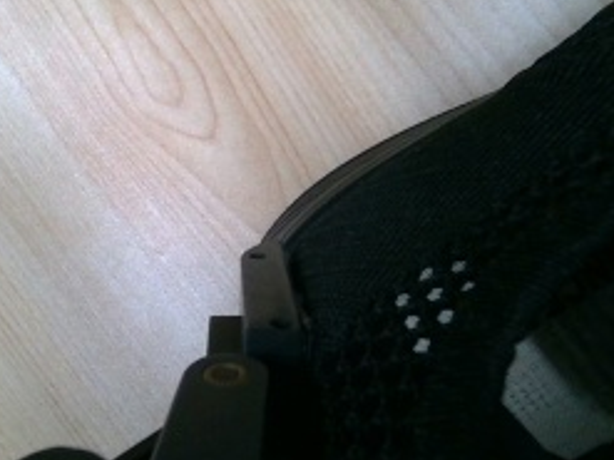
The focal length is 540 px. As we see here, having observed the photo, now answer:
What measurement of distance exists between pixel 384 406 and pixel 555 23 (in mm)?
119

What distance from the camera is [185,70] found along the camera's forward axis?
0.149 m

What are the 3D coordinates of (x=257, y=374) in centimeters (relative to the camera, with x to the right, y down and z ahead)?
(-0.7, 2.0, 7.3)

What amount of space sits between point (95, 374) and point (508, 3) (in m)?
0.153

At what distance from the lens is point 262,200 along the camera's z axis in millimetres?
151

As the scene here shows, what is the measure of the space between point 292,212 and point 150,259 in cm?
4.4

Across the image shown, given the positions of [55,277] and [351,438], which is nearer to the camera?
[351,438]

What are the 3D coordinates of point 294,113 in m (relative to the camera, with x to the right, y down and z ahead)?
(-0.004, -0.032, 0.149)

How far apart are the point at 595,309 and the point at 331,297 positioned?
0.087 m

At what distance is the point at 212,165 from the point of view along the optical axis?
151 millimetres

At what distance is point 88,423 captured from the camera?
0.516ft

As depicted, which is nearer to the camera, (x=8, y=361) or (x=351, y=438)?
(x=351, y=438)

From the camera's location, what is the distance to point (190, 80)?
149 mm

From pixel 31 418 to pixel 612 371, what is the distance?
165 millimetres

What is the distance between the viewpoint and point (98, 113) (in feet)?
0.494

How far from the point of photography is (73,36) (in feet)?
0.489

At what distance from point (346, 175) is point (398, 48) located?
1.46 inches

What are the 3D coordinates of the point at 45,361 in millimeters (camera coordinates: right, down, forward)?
(-80, 40, 156)

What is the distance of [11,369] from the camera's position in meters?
0.157

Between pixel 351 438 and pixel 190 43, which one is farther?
pixel 190 43

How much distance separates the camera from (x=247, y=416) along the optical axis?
6.5cm
